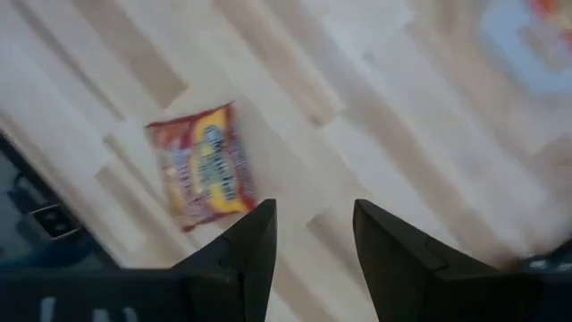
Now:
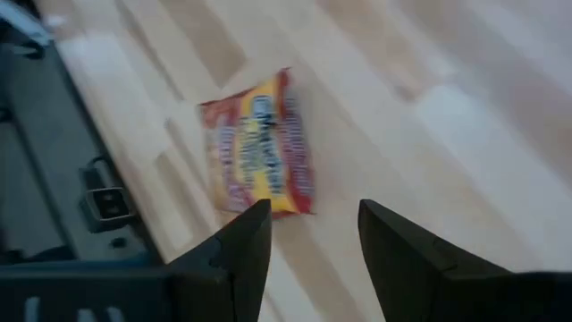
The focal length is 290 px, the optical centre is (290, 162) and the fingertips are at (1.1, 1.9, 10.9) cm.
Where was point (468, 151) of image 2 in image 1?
[357, 163]
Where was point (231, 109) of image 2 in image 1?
[184, 135]
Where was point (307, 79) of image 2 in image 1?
[244, 106]
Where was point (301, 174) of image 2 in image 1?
[246, 183]
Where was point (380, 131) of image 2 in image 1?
[301, 148]
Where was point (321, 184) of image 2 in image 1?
[259, 187]
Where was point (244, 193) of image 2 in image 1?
[204, 202]
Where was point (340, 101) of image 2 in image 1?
[271, 125]
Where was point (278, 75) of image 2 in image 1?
[225, 109]
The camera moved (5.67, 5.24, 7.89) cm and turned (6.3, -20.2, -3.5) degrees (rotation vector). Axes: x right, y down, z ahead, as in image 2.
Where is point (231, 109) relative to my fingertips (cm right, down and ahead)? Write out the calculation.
Match in image 1: (184, 135)
Lens distortion: small
With the camera's turn undone = (184, 135) rotated by (-6.3, 20.2, 3.5) degrees = (292, 165)
Shift in x = 292 − 231 = 61 px
Pixels from centre = 292 − 290 = 2 px
Depth = (focal length × move right − pixels from centre × move ahead) ÷ shift = (290 × 5.67 − 2 × 7.89) ÷ 61 = (1644.3 − 15.78) ÷ 61 = 1628.52 ÷ 61 = 26.7 cm
Right of the camera = (x − centre x) × depth ÷ focal length = (231 − 290) × 26.7 ÷ 290 = -5.4 cm
Down from the camera = (y − centre y) × depth ÷ focal length = (109 − 162) × 26.7 ÷ 290 = -4.9 cm
Offset = (right, down, depth) − fingertips = (-5.4, -4.9, 26.7) − (1.1, 1.9, 10.9) = (-6.5, -6.8, 15.8) cm
Between the fingers? no
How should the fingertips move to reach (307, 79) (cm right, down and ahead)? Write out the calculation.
Match in image 1: (244, 106)
Lens distortion: small
With the camera's turn undone = (244, 106) rotated by (-6.3, 20.2, 3.5) degrees = (350, 139)
Shift in y = 139 − 79 = 60 px
Pixels from centre = 139 − 162 = -23 px
Depth = (focal length × move down − pixels from centre × move ahead) ÷ shift = (290 × 5.24 − (-23) × 7.89) ÷ 60 = (1519.6 − (-181.47)) ÷ 60 = 1701.07 ÷ 60 = 28.4 cm
Right of the camera ≈ 1.8 cm
Down from the camera ≈ -8.2 cm
Offset = (right, down, depth) − fingertips = (1.8, -8.2, 28.4) − (1.1, 1.9, 10.9) = (0.7, -10.1, 17.5) cm
Between the fingers? no
